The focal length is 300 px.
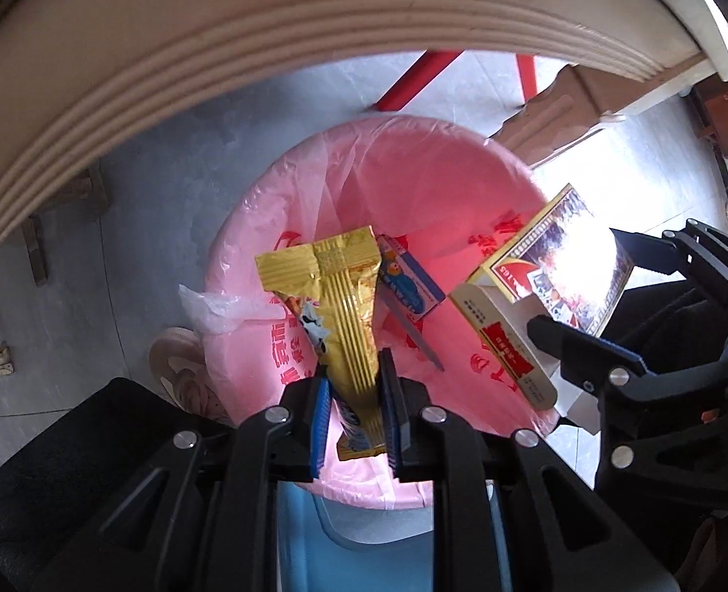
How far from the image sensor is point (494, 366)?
252mm

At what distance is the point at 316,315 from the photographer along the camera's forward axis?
3.65 inches

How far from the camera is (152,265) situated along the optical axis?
396 millimetres

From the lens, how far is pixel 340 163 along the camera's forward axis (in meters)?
0.18

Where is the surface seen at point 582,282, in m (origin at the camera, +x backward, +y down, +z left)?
(-0.106, -0.005, -0.094)

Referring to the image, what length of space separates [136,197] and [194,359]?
0.30 meters

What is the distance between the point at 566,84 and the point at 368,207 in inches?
9.83

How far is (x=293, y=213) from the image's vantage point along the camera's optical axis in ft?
0.64

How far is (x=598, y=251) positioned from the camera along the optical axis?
11.3 centimetres

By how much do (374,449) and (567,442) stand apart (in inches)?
24.67

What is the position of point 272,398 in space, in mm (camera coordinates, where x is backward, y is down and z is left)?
(-191, 70, 62)

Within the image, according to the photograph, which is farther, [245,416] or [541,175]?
[541,175]

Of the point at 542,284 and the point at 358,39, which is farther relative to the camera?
the point at 542,284

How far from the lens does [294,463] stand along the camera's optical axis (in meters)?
0.07

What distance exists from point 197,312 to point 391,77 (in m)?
0.52

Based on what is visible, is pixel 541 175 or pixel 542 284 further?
pixel 541 175

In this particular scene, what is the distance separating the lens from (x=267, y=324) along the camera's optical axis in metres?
0.21

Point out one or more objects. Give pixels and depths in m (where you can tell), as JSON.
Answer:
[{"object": "gold snack wrapper", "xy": [341, 303], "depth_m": 0.093}, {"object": "blue stool", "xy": [336, 549]}, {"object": "pink bag", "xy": [406, 175], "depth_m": 0.215}, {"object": "shoe", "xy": [179, 367], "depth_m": 0.328}]
